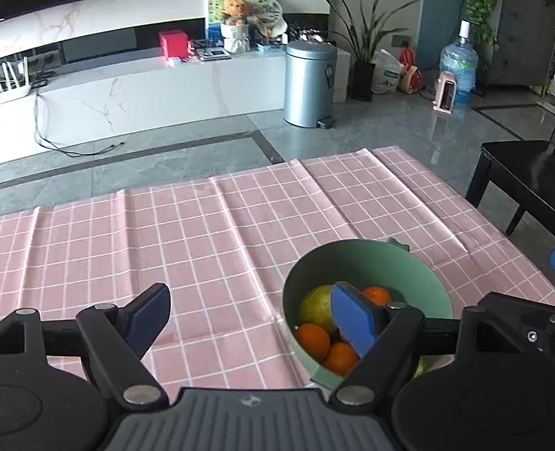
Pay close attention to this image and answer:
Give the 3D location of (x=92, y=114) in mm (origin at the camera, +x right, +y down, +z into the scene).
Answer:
(-880, -525, 1510)

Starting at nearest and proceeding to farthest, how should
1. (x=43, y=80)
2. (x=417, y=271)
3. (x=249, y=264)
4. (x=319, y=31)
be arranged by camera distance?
(x=417, y=271) → (x=249, y=264) → (x=43, y=80) → (x=319, y=31)

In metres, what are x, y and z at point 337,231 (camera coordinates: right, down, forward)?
(0.097, 0.011, 0.579)

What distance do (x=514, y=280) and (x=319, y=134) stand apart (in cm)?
135.3

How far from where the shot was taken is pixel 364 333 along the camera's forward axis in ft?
0.368

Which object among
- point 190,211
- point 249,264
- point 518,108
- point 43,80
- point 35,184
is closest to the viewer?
point 249,264

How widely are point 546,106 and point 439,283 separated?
10.997 feet

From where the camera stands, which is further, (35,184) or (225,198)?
(35,184)

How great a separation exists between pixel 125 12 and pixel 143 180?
0.916 meters

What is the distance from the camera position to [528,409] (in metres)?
0.050

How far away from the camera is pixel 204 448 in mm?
48

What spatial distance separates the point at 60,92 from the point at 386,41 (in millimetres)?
2040

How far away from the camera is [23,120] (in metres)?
1.356

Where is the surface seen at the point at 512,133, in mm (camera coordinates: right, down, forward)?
(1571, -577, 1981)

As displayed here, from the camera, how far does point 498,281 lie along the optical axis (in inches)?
19.72

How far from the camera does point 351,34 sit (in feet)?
6.128

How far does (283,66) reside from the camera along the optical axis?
1.765m

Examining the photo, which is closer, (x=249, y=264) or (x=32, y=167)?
(x=249, y=264)

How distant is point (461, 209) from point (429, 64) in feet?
7.568

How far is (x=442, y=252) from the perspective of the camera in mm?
548

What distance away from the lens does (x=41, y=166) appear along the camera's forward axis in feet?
4.640

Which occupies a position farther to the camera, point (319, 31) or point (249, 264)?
point (319, 31)

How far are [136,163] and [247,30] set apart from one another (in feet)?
2.987
